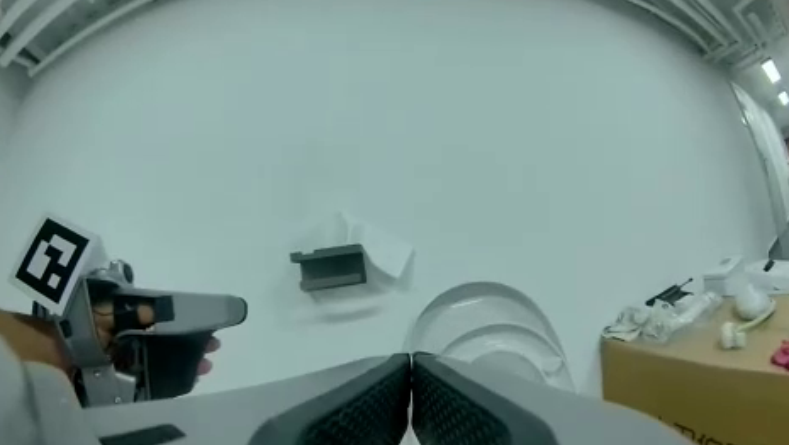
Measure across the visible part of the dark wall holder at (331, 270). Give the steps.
True size ≈ 16.9 cm
Opposite edges: (301, 272), (365, 263)
Size in the image = √((365 − 301)² + (272 − 263)²) = 65 px
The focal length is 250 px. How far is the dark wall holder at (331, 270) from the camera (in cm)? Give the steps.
Distance from the camera = focal length × true size / size in the image = 250 × 16.9 / 65 = 65.0 cm
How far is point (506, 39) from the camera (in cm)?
92.5
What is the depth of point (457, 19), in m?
0.907
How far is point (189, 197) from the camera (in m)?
0.624
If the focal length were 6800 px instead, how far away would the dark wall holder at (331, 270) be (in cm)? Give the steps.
Distance from the camera = focal length × true size / size in the image = 6800 × 16.9 / 65 = 1768.0 cm
